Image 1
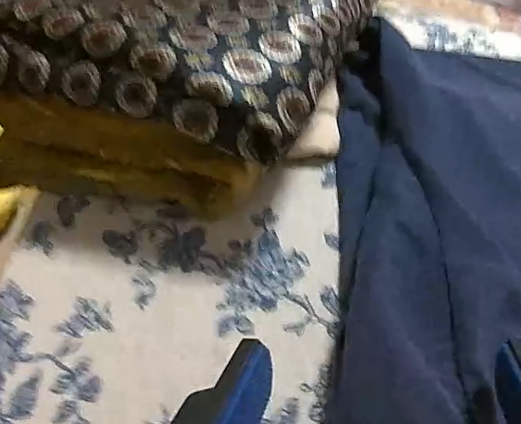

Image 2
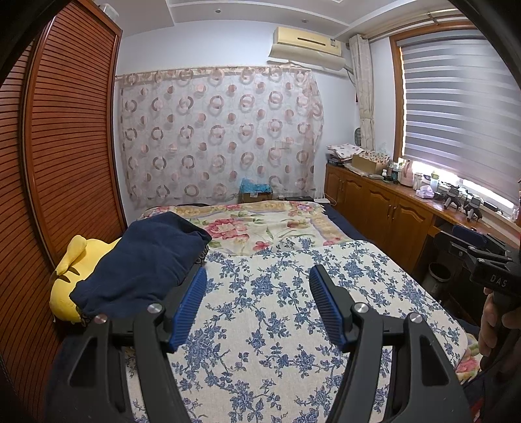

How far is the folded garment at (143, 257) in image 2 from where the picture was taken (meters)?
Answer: ~0.326 metres.
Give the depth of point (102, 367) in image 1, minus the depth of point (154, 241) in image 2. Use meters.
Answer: -0.217 metres.
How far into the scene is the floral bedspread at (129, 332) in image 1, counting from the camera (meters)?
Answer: ~0.151 metres.
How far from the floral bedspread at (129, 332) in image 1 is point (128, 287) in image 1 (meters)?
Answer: ~0.020 metres.
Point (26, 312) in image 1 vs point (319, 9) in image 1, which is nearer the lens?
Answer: Point (26, 312) in image 1.
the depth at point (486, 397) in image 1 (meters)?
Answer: ~0.119 metres.
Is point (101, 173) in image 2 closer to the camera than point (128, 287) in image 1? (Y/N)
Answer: N.
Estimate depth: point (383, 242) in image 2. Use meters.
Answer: ~1.471 metres.
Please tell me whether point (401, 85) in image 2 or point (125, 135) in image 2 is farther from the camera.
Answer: Point (125, 135) in image 2.
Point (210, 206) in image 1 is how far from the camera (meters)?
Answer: ~0.185 metres.
